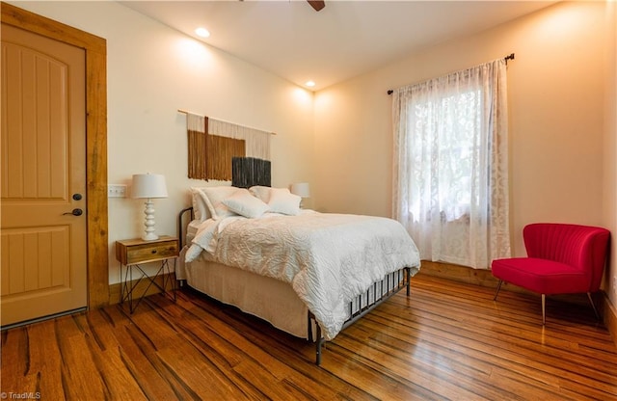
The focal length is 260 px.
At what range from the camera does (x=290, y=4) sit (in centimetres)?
266

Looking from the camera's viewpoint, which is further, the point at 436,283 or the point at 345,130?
the point at 345,130

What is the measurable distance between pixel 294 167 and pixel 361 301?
287cm

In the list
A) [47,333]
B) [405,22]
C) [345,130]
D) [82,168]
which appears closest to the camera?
[47,333]

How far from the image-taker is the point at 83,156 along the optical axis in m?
2.41

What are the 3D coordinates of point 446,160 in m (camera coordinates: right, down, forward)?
(1.73, -0.50, 3.30)

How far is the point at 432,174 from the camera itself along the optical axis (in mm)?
3395

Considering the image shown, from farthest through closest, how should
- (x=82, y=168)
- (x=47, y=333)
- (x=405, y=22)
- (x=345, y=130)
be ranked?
(x=345, y=130) > (x=405, y=22) > (x=82, y=168) > (x=47, y=333)

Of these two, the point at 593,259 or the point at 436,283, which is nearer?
the point at 593,259

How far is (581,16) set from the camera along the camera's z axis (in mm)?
2523

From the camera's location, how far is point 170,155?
302 cm

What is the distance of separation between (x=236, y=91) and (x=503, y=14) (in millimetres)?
3239

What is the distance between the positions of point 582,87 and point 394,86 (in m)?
1.98

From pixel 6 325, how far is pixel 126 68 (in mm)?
2444

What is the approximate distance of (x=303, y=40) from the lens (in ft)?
10.9

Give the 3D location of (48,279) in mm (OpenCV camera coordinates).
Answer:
(-2201, 666, 2242)

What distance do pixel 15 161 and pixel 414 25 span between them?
13.1 ft

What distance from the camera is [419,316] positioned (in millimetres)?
2348

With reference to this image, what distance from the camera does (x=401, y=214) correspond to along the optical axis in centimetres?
367

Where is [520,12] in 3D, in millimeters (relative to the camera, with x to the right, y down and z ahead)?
(2216, -1974, 2771)

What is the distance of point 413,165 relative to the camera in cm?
359

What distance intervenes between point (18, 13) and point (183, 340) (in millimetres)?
2871

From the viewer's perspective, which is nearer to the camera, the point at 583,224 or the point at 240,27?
the point at 583,224
